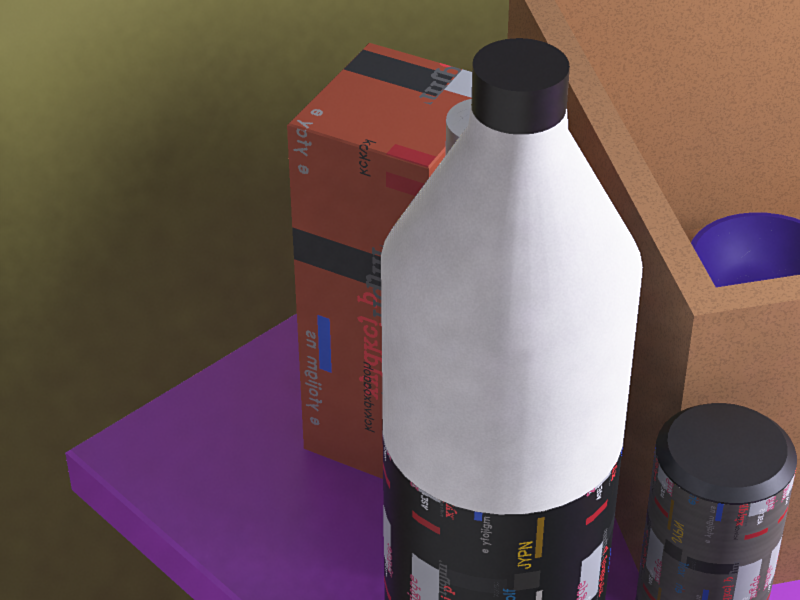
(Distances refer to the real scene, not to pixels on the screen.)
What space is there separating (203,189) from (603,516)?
52.1 cm

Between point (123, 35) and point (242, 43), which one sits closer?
point (123, 35)

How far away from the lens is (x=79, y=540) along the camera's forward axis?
118.7 cm

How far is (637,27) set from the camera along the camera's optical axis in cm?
88.9

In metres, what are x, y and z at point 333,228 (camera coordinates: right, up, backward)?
(-0.028, 0.030, -0.759)

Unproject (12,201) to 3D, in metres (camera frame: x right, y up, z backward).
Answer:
(-0.217, 0.055, -0.999)

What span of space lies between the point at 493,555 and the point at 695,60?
0.368 m

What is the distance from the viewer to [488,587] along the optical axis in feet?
2.115

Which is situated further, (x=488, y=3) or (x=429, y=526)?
(x=488, y=3)

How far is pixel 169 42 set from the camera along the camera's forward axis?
102.6 centimetres

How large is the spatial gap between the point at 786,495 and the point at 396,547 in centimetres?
14.8

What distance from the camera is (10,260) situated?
102.0 centimetres

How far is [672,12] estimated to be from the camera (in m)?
0.888

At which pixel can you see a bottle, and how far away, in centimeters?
(506, 353), 57.0 centimeters

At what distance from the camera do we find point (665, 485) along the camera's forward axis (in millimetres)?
672

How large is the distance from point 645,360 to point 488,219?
8.04 inches

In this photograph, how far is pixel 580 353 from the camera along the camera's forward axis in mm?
577

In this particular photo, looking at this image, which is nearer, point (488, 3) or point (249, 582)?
point (249, 582)
